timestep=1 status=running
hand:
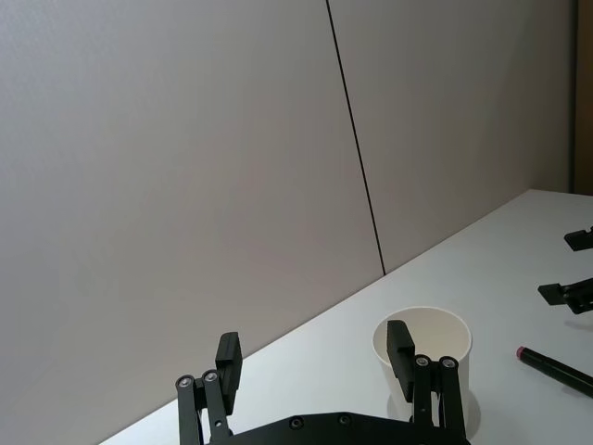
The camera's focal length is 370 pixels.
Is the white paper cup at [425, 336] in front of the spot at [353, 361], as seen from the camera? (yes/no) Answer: yes
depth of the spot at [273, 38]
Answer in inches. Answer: approximately 18.1 inches
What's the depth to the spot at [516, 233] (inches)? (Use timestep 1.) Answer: approximately 26.0 inches
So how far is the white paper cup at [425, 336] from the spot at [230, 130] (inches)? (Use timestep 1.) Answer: approximately 12.8 inches
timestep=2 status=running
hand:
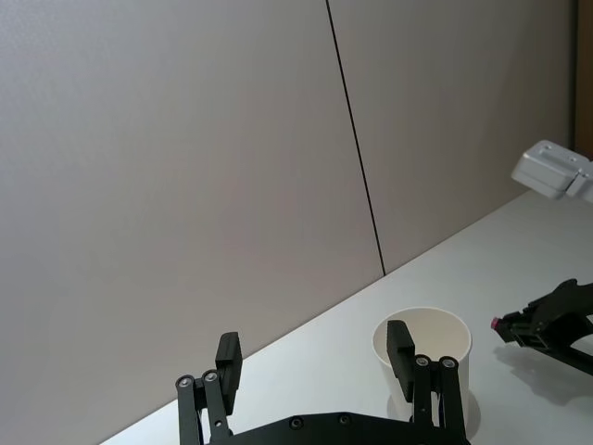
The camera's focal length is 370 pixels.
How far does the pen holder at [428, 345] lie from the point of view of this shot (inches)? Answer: approximately 14.2 inches
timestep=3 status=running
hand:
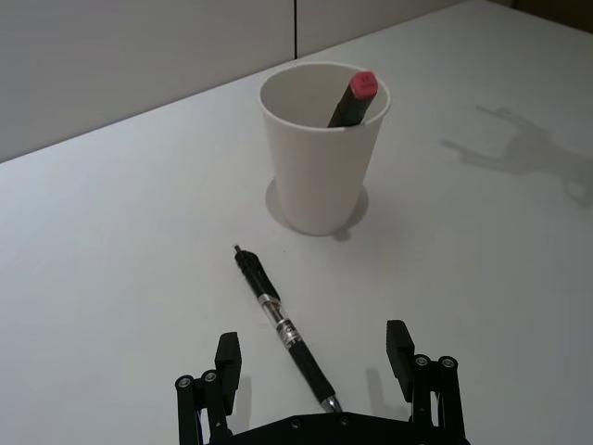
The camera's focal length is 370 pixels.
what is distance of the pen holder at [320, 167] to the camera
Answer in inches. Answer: approximately 9.4 inches
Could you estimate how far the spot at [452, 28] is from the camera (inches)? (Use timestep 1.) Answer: approximately 23.1 inches
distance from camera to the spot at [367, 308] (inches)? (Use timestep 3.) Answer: approximately 10.5 inches
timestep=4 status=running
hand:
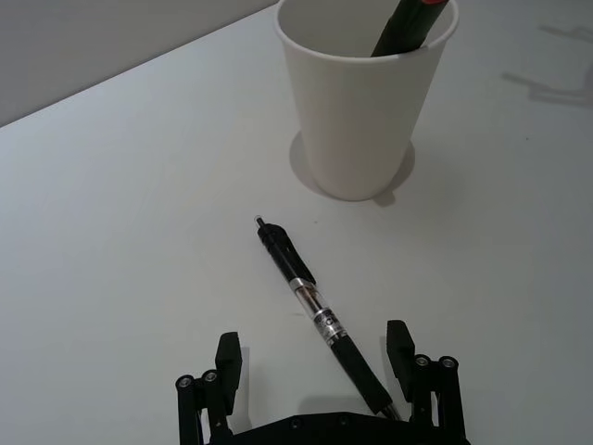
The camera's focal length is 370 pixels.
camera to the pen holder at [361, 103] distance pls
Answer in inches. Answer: approximately 6.8 inches
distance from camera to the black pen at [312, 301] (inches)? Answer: approximately 8.2 inches
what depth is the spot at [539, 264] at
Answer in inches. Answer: approximately 8.8 inches
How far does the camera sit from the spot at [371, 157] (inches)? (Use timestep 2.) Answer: approximately 22.5 inches
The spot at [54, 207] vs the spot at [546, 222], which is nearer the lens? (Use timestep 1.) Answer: the spot at [54, 207]
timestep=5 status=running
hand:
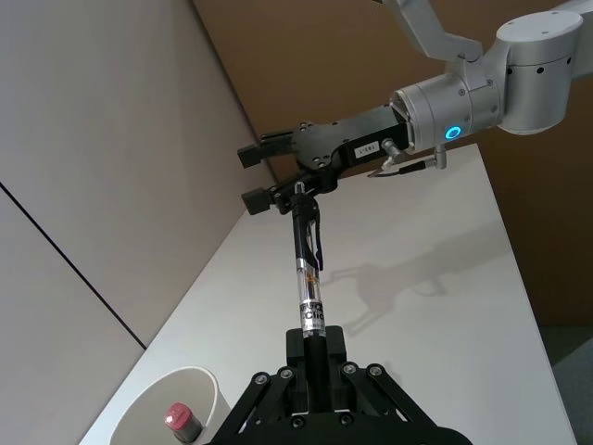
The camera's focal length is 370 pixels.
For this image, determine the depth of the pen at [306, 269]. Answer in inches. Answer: approximately 7.1 inches
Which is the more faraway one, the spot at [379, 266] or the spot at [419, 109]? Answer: the spot at [379, 266]
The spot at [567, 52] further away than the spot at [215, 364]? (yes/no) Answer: no
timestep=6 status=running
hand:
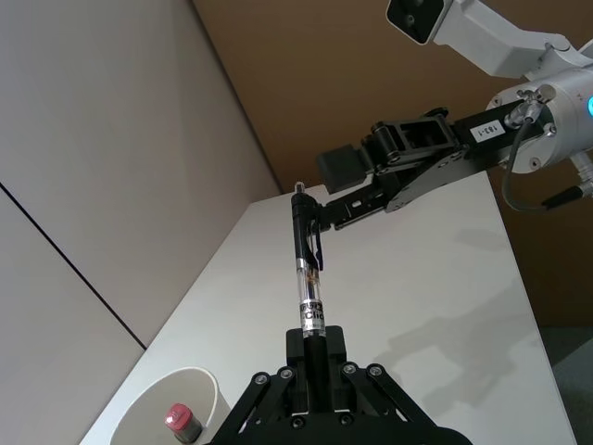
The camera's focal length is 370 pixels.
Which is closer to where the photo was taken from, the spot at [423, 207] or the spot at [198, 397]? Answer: the spot at [198, 397]
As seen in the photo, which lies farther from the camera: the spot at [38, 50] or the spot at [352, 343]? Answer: the spot at [38, 50]
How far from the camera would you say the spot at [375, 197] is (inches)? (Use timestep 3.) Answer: approximately 13.4 inches
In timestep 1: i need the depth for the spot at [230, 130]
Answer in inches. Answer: approximately 18.1 inches
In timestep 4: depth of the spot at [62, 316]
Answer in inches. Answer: approximately 8.4 inches
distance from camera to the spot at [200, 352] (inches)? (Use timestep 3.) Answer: approximately 9.5 inches
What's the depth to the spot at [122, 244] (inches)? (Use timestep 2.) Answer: approximately 16.8 inches
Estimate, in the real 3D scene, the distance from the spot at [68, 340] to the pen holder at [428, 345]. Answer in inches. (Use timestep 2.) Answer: approximately 15.8 inches
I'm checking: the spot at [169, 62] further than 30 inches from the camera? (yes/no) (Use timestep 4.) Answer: no
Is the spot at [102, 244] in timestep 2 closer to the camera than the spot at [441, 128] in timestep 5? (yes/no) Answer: no
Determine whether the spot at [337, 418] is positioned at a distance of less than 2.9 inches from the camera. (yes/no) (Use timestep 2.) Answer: no
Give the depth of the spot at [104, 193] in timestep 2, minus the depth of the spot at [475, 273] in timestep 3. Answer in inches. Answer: 4.5 inches
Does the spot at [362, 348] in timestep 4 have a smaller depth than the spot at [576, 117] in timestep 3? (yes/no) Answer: yes
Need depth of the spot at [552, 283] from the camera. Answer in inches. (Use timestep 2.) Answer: approximately 20.5 inches
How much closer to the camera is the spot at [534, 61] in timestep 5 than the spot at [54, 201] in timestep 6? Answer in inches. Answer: 7.1 inches
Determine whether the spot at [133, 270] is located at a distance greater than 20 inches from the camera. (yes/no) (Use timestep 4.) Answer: no
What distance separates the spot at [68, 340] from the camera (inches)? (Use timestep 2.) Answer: approximately 16.5 inches
